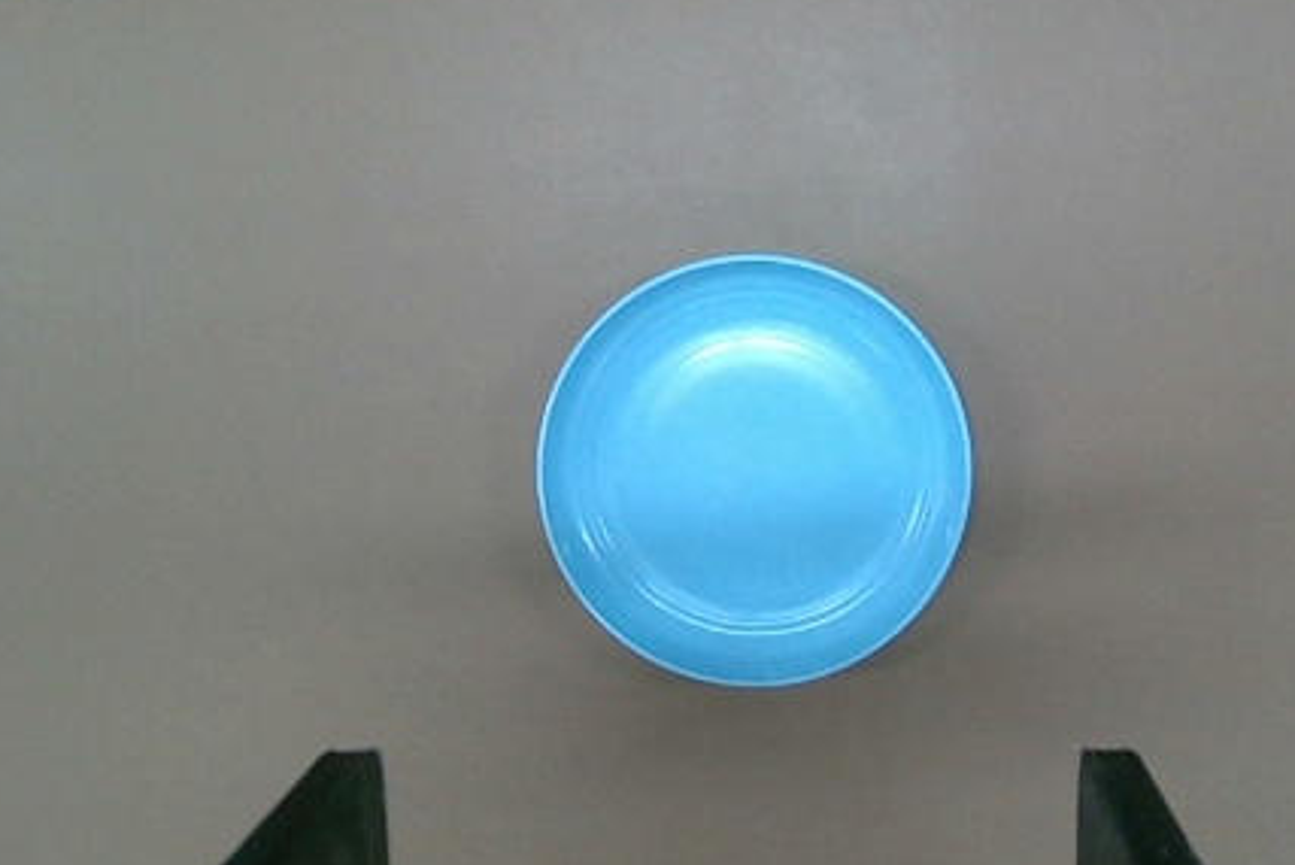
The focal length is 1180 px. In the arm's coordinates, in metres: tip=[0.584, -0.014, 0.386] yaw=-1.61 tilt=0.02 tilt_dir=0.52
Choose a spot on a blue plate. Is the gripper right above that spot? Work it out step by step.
Blue plate: pixel (756, 432)
Spot straight below the gripper: (798, 407)
Error right in the image ≈ -0.020 m
Error up in the image ≈ -0.012 m
Image right, in the arm's axes = (cos(yaw), sin(yaw)) = (cos(-1.61), sin(-1.61)) = (-0.039, -0.999)
Image up, in the arm's axes = (-sin(yaw), cos(yaw)) = (0.999, -0.039)
Move = error right × image right + error up × image up = -0.020 × (-0.039, -0.999) + (-0.012) × (0.999, -0.039) = (-0.011, 0.020) m
Target = tip + move = (0.584, -0.014) + (-0.011, 0.020) = (0.573, 0.006) m
Length of the move = √((-0.011)² + 0.020²) = 0.023 m
Lined up (within 0.02 m)? 0.023 ≥ 0.02, so no
